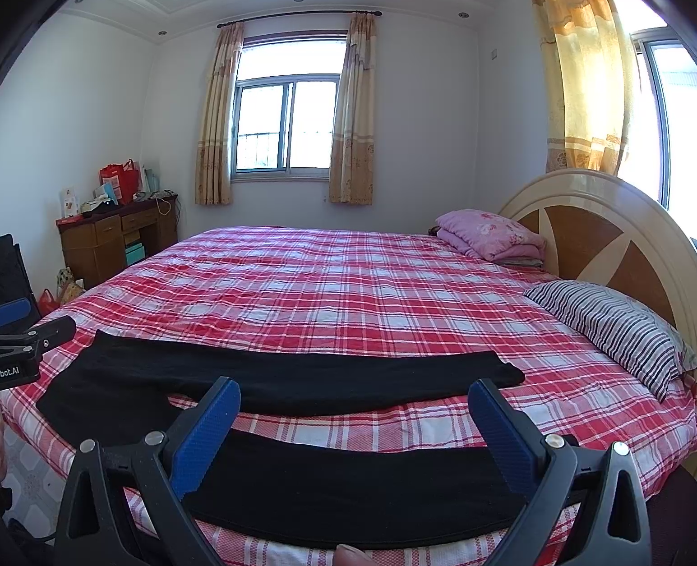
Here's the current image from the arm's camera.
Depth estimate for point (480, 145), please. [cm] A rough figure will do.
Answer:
203 centimetres
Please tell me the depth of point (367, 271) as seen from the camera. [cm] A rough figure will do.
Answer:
94 centimetres
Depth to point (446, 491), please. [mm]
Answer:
216 millimetres
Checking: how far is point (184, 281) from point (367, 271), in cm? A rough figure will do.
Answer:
61 centimetres
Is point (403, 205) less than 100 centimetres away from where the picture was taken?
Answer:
no
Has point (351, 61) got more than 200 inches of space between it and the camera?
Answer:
no
